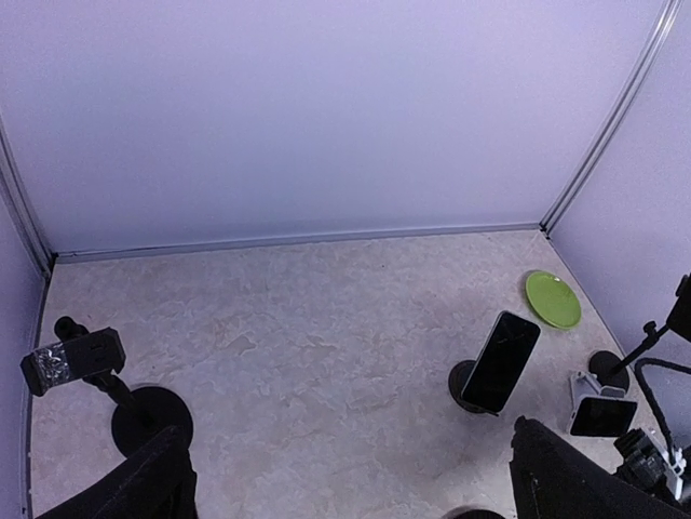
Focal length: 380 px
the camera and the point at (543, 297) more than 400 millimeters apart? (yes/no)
yes
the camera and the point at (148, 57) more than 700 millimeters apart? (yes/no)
no
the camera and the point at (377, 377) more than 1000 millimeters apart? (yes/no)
no
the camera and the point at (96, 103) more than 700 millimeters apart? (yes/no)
no
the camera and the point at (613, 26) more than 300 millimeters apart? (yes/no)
yes
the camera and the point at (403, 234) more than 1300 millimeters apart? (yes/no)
no
